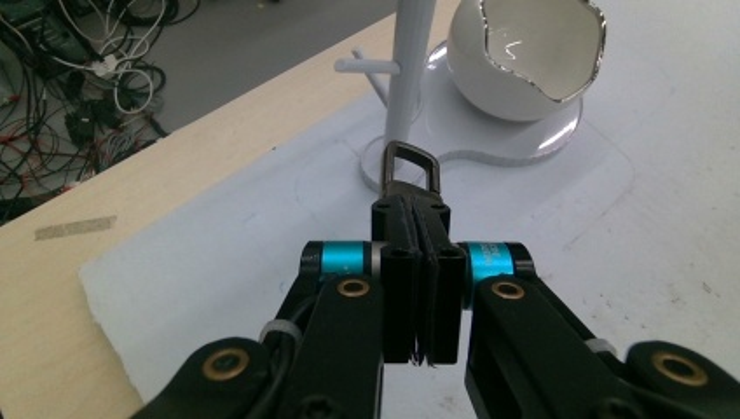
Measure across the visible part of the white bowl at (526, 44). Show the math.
True span ≈ 13.3 cm
Opposite edges: (449, 60), (601, 60)
Apparent span = 601 - 449 = 152 px
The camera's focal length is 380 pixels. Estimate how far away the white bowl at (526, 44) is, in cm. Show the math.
Distance from the camera = focal length · true span / apparent span = 380 · 13.3 / 152 = 33.2 cm
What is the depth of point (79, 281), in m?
0.324
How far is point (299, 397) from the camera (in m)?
0.050
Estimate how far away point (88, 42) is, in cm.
120.2
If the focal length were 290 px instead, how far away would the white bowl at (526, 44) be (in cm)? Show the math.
Distance from the camera = focal length · true span / apparent span = 290 · 13.3 / 152 = 25.4 cm
